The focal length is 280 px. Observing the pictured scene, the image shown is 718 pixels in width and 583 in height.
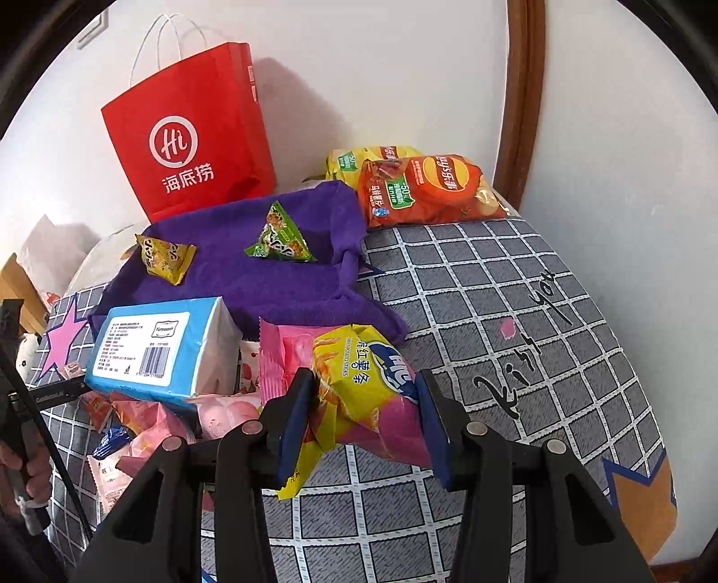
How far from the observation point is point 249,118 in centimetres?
29.9

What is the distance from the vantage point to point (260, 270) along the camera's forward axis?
11.61 inches

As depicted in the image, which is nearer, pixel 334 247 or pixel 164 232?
pixel 334 247

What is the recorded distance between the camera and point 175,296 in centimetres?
27.6

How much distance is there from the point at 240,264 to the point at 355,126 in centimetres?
32.1

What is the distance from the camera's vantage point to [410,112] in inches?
16.03

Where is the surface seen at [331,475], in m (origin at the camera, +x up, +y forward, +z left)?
(-0.116, 0.163, 0.022)

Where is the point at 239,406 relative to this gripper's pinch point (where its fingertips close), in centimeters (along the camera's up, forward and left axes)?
(-2.3, 1.3, 7.4)

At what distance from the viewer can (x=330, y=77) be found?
34.0cm

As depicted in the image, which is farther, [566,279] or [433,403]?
[566,279]

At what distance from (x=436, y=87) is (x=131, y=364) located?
0.580 meters

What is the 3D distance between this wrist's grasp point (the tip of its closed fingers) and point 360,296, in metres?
0.100

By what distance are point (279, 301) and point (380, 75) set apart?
40.9 centimetres

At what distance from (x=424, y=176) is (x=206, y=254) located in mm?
305

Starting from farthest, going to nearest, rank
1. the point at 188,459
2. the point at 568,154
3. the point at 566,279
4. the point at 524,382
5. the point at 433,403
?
the point at 568,154 > the point at 566,279 > the point at 524,382 > the point at 433,403 > the point at 188,459

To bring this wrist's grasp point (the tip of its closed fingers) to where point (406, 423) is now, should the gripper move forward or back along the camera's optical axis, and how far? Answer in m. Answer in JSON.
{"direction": "back", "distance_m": 0.032}

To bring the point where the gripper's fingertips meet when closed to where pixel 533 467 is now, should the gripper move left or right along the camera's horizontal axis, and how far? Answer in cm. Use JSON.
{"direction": "right", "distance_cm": 4.9}

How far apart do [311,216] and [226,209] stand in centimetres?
13.2

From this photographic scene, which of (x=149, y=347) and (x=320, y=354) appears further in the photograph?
(x=149, y=347)

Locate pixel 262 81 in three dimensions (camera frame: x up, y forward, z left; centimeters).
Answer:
(37.0, 32.1, 16.8)

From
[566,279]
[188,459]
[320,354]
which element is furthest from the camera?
[566,279]

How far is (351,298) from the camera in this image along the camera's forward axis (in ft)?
0.711

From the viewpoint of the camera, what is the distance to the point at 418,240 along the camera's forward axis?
1.035 feet

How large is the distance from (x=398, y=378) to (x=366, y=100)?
471mm

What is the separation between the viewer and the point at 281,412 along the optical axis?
0.275ft

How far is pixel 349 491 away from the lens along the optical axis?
0.511 feet

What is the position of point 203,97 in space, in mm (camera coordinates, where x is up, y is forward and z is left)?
(267, 233, 206)
